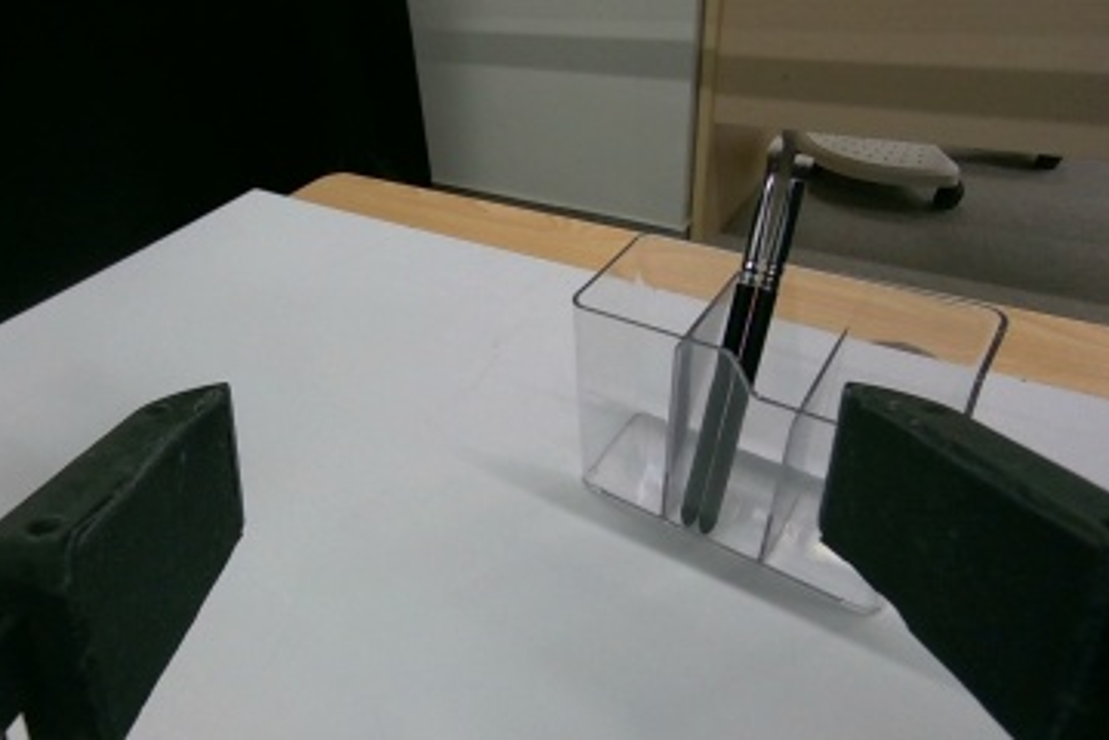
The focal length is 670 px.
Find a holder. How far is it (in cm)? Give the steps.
Pixel: (685, 423)
Edges: (692, 530), (810, 273)
Size in the image = √((810 - 692)² + (530 - 273)²) = 283 px
Real size ≈ 11.1 cm
Distance from the camera = focal length × real size / size in the image = 670 × 11.1 / 283 = 26.3 cm
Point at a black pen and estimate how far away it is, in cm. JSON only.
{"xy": [787, 171], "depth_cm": 23.9}
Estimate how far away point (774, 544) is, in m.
0.253
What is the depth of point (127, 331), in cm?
47.4
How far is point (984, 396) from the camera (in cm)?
31.8
